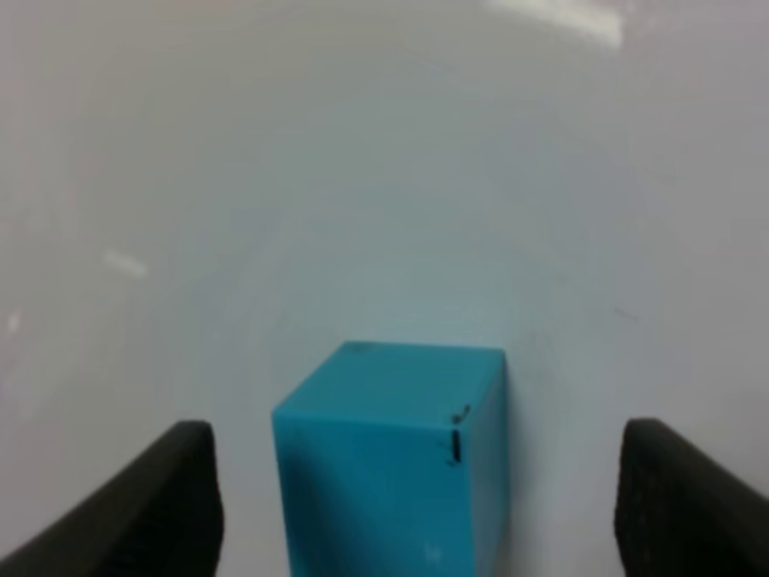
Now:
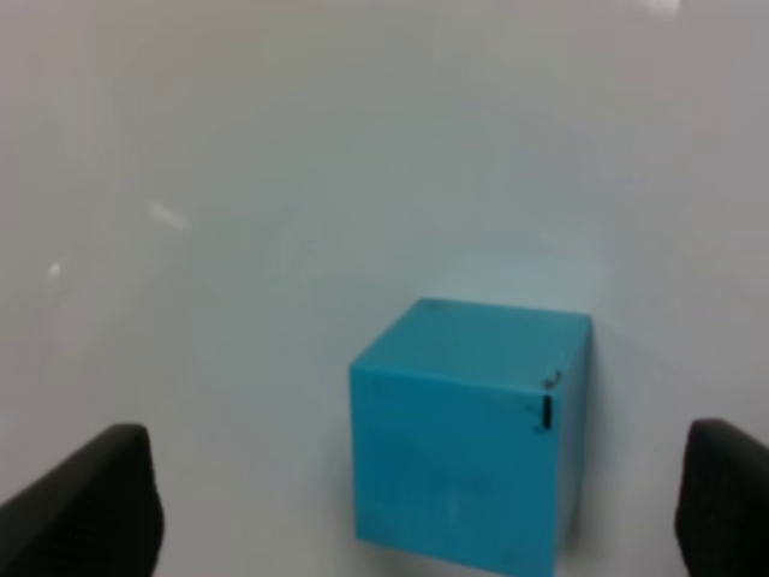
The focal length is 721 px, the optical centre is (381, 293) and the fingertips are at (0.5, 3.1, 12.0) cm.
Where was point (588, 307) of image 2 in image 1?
[501, 341]
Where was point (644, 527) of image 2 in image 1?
[567, 542]
